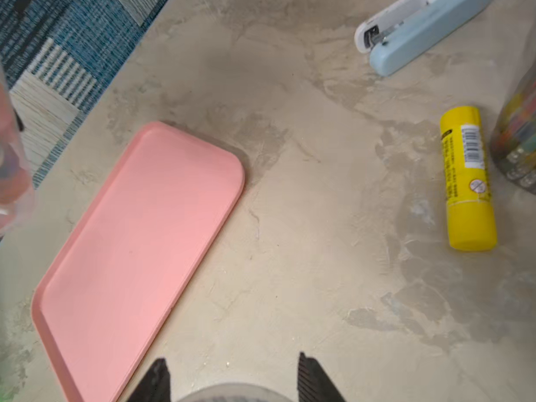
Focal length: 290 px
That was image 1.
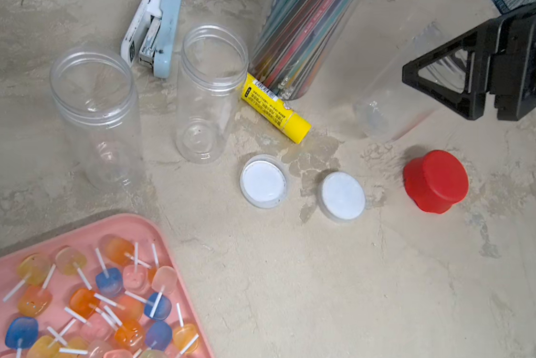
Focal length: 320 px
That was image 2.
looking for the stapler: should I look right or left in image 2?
Left.
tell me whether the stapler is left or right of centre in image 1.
Right.
